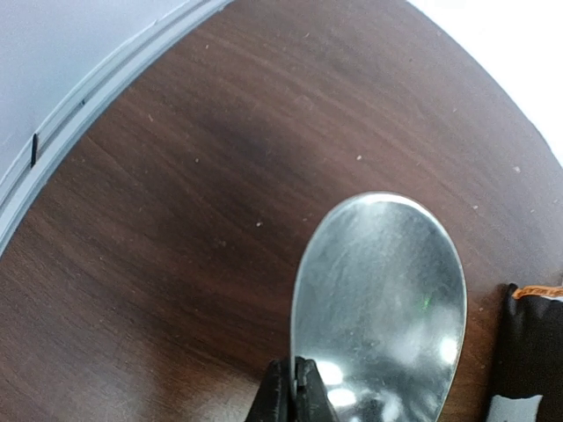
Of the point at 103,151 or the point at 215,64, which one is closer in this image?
the point at 103,151

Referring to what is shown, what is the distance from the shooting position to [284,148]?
0.175 meters

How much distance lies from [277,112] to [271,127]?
13mm

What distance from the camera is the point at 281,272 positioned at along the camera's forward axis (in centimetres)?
15.4

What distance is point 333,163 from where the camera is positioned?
7.29 inches

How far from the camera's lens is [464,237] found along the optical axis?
0.706ft

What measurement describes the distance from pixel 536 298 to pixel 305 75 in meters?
0.262

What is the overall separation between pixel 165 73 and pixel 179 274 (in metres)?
0.125

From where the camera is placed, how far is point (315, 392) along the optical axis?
0.231 ft

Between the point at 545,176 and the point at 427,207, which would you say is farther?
the point at 545,176

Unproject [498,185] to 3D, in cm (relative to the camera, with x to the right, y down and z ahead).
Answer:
(22.3, -3.8, 26.1)

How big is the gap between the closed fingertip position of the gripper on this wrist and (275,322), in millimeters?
53

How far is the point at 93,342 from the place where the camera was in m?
0.111

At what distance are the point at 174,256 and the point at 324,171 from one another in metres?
0.101

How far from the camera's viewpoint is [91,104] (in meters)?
0.149

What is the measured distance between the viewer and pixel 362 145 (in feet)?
0.653

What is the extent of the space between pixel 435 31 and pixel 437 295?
0.379 metres

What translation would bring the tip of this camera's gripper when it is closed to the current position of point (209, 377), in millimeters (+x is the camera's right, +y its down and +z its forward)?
(-39, 23, 33)

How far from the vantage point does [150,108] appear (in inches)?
5.98

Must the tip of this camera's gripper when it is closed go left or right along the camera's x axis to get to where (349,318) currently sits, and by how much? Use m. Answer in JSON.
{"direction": "right", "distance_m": 0.024}

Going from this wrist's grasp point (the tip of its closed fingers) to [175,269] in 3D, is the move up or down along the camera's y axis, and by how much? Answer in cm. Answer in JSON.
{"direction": "up", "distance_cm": 2.9}

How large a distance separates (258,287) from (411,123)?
0.608 feet

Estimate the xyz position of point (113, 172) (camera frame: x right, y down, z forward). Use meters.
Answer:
(-0.092, -0.025, 0.135)

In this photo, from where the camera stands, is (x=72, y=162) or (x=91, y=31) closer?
(x=72, y=162)

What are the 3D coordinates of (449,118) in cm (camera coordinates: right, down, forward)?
(16.2, -10.3, 25.7)

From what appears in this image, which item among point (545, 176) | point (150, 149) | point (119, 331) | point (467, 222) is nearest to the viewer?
point (119, 331)

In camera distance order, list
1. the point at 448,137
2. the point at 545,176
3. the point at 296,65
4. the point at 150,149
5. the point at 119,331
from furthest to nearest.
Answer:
the point at 545,176
the point at 448,137
the point at 296,65
the point at 150,149
the point at 119,331
